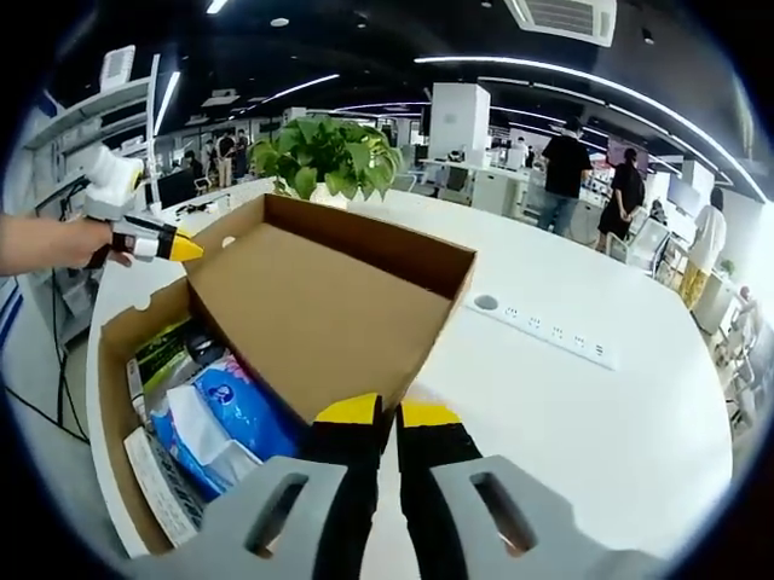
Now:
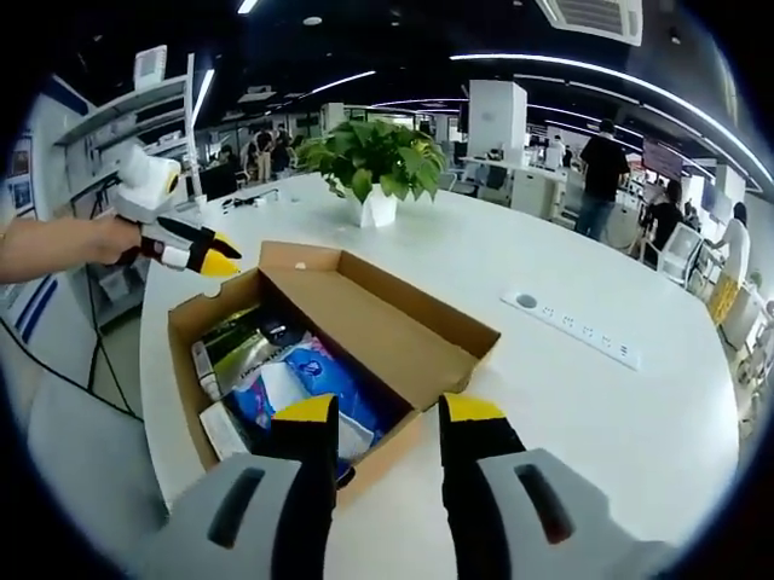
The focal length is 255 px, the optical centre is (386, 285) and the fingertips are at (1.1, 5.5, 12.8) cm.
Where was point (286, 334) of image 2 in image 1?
[209, 350]
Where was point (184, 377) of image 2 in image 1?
[111, 398]
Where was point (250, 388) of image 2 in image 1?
[166, 413]
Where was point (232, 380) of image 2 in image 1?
[156, 402]
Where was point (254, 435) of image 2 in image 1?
[176, 465]
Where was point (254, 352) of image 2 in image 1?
[177, 371]
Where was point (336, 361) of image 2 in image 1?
[253, 384]
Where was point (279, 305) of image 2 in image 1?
[205, 317]
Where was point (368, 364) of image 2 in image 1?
[280, 388]
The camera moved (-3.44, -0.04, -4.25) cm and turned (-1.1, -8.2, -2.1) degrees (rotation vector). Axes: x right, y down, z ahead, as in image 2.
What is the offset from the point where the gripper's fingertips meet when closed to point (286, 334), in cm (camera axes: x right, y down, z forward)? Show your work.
Match in image 1: (209, 350)
Lens distortion: too large to triangulate
Depth ≈ 27.5 cm
Right of the camera ≈ -11.7 cm
Down from the camera ≈ 5.6 cm
From the fingertips = (right, down, depth) − fingertips = (-11.7, 5.6, 27.5) − (1.1, 5.5, 12.8) = (-12.8, 0.1, 14.7) cm
Between the fingers? no
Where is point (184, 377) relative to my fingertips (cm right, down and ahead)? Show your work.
Match in image 1: (111, 398)
Lens distortion: too large to triangulate
Depth ≈ 18.9 cm
Right of the camera ≈ -21.0 cm
Down from the camera ≈ 9.6 cm
From the fingertips = (right, down, depth) − fingertips = (-21.0, 9.6, 18.9) − (1.1, 5.5, 12.8) = (-22.1, 4.1, 6.1) cm
Between the fingers? no
